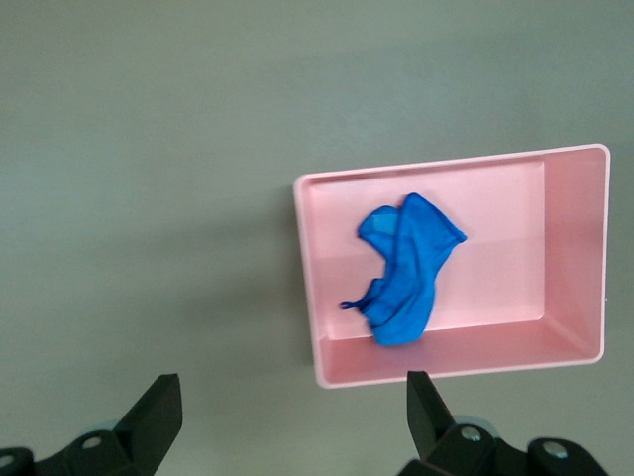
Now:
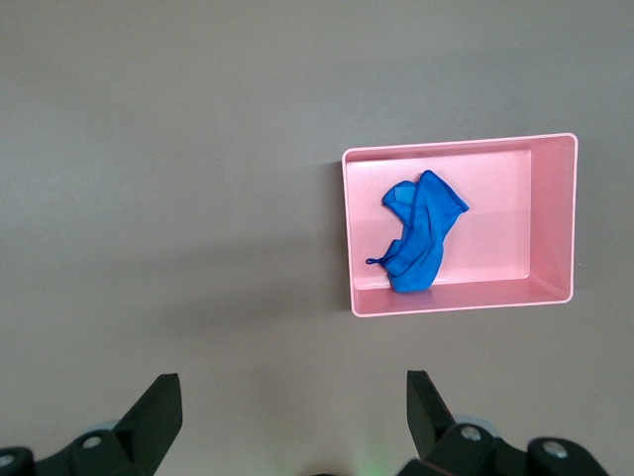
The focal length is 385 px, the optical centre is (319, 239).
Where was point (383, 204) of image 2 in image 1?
[359, 236]
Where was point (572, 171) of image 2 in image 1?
[602, 193]
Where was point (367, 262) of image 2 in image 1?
[341, 307]
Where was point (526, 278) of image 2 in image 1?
[540, 319]
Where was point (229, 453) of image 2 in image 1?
out of view
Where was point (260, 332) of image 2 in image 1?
[215, 393]
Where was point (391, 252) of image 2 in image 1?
[371, 294]
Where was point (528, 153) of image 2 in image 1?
[541, 165]
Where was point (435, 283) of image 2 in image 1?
[427, 330]
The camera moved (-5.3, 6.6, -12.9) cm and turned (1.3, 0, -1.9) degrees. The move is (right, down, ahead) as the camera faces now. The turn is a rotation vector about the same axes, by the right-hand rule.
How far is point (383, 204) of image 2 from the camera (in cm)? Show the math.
In image 1: (359, 236)
Lens distortion: small
Without the rotation = (359, 236) rotated by (-1.3, 0, 1.9) degrees = (359, 246)
Parallax in y = 246 - 204 = 42 px
Pixels from centre = 246 - 239 = 7 px
Depth = (focal length · move down - pixels from centre · move ahead) / parallax = (385 · 6.6 - 7 · (-12.9)) / 42 = (2541 - (-90.3)) / 42 = 2631.3 / 42 = 62.7 cm
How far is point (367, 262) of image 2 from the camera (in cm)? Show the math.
In image 1: (341, 307)
Lens distortion: small
Without the rotation = (341, 307) rotated by (-1.3, 0, 1.9) degrees = (339, 317)
Parallax in y = 317 - 262 = 55 px
Pixels from centre = 317 - 239 = 78 px
Depth = (focal length · move down - pixels from centre · move ahead) / parallax = (385 · 6.6 - 78 · (-12.9)) / 55 = (2541 - (-1006.2)) / 55 = 3547.2 / 55 = 64.5 cm
